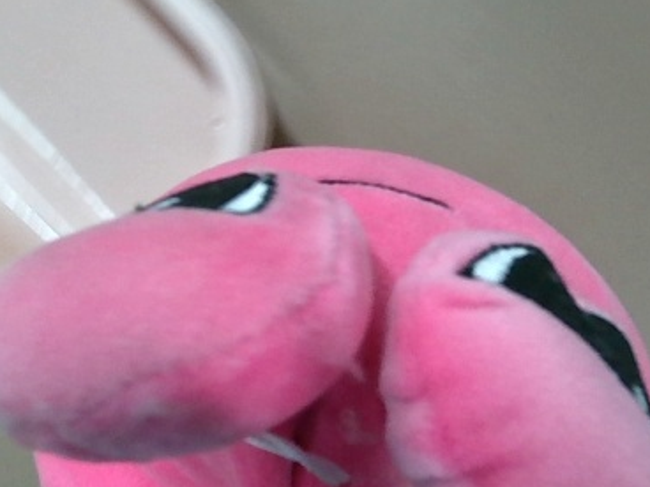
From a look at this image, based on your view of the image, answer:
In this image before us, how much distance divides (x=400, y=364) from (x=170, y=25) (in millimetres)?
392

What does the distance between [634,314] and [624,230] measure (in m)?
0.056

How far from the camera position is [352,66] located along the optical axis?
0.438 meters

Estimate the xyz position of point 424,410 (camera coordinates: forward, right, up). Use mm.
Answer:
(97, 15, -24)

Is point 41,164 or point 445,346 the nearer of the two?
point 445,346

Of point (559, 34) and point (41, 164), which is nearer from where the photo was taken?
point (559, 34)

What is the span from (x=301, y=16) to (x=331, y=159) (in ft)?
0.996

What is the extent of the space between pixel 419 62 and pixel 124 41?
0.614 feet

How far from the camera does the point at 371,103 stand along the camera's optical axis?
17.28 inches

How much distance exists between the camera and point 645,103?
0.413 metres

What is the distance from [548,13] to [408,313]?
1.193 feet

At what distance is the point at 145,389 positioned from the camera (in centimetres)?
8.9

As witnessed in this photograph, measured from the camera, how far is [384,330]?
0.109m

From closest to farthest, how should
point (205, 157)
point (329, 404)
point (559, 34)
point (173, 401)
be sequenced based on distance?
point (173, 401) → point (329, 404) → point (559, 34) → point (205, 157)

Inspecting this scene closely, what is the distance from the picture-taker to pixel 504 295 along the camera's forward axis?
10.6 cm

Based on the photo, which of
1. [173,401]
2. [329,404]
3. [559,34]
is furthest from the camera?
[559,34]

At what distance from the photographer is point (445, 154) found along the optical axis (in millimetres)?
436

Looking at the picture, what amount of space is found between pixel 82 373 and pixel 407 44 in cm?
37.8

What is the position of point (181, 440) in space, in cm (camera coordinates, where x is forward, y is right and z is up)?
(9.2, -1.9, -2.7)

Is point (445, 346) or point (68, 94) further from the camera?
point (68, 94)

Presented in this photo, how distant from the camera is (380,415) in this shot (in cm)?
11.0

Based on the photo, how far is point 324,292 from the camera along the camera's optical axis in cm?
10.4

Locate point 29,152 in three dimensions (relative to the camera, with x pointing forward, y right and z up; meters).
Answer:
(0.469, -0.194, 0.059)
